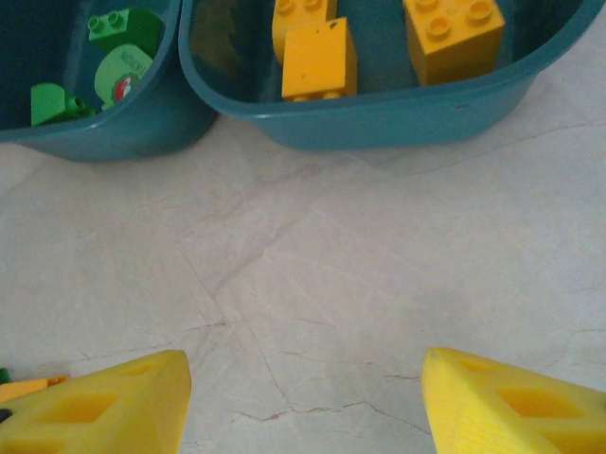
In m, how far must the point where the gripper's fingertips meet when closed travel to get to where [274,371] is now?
0.103

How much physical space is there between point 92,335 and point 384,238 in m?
0.188

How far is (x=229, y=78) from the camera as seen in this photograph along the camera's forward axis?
195mm

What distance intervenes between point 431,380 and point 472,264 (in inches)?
3.79

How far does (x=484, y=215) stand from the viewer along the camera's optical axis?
172 mm

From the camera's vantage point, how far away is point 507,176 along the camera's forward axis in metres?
0.172

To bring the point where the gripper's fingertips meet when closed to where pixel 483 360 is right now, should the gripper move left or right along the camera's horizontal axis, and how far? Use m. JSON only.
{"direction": "right", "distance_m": 0.039}

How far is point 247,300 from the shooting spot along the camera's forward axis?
201mm

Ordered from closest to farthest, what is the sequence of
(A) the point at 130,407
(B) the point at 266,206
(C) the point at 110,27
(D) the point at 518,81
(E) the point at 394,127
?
(A) the point at 130,407, (D) the point at 518,81, (E) the point at 394,127, (B) the point at 266,206, (C) the point at 110,27

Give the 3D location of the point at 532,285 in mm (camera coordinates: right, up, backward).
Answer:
(101, -25, -159)

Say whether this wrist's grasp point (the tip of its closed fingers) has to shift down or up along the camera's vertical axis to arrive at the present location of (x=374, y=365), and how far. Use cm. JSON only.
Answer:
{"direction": "down", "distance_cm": 2.9}

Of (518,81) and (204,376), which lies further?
(204,376)

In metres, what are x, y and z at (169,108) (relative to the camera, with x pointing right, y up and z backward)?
(-0.066, 0.062, -0.190)

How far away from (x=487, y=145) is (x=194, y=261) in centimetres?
16.7

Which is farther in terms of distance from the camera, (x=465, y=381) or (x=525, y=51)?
(x=525, y=51)

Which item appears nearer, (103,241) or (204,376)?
(204,376)

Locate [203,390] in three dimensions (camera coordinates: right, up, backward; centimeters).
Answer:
(-5.1, -8.7, -19.8)

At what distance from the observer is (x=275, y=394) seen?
0.185m

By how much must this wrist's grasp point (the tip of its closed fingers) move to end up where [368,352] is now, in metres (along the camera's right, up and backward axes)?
(0.032, -0.024, -0.082)

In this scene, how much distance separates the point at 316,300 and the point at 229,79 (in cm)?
12.4

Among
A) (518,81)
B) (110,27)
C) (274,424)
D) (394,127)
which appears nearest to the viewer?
(518,81)

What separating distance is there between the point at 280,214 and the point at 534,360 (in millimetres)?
135

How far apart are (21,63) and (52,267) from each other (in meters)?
0.142

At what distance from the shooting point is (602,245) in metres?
0.154

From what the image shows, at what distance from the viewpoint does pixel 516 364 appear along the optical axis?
15.5 centimetres

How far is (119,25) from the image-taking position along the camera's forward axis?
9.32 inches

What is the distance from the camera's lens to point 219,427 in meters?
0.191
